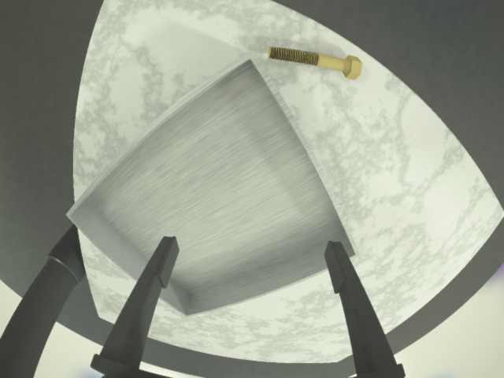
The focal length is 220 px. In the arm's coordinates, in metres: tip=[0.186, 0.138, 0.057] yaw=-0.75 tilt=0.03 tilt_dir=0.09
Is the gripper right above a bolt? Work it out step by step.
Bolt: pixel (319, 60)
Spot straight below the gripper: (251, 162)
Gap right in the picture ≈ 0.052 m
Gap up in the picture ≈ 0.098 m
Picture right, in the arm's axes = (cos(yaw), sin(yaw)) = (cos(-0.75), sin(-0.75)) = (0.732, -0.682)
Picture up, in the arm's axes = (-sin(yaw), cos(yaw)) = (0.682, 0.732)
Move = gap right × picture right + gap up × picture up = 0.052 × (0.732, -0.682) + 0.098 × (0.682, 0.732) = (0.105, 0.036) m
Target = tip + move = (0.186, 0.138) + (0.105, 0.036) = (0.291, 0.174) m
Length of the move = √(0.105² + 0.036²) = 0.111 m
Lined up (within 0.02 m)? 0.111 ≥ 0.02, so no
